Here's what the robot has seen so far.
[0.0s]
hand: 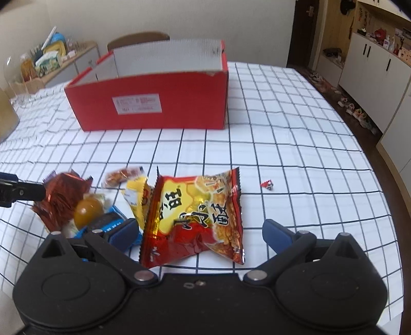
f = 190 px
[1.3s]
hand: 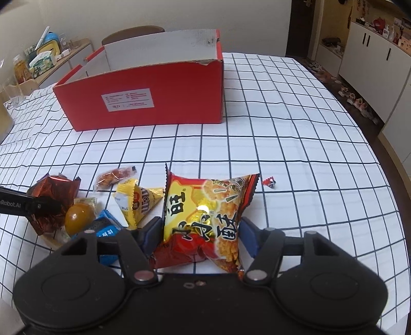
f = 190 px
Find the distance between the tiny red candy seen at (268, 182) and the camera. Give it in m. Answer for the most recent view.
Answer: around 0.221 m
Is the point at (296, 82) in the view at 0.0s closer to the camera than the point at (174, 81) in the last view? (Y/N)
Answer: N
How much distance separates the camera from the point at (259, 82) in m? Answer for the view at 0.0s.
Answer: around 0.428 m
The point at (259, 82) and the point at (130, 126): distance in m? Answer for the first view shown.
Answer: around 0.332 m
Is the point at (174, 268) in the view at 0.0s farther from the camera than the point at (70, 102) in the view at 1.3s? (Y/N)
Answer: N
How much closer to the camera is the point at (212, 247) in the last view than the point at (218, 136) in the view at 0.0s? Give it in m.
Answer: 0.181 m
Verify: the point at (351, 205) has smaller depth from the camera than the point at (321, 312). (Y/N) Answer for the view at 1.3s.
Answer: N
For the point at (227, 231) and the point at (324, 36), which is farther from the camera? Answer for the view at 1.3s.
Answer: the point at (324, 36)
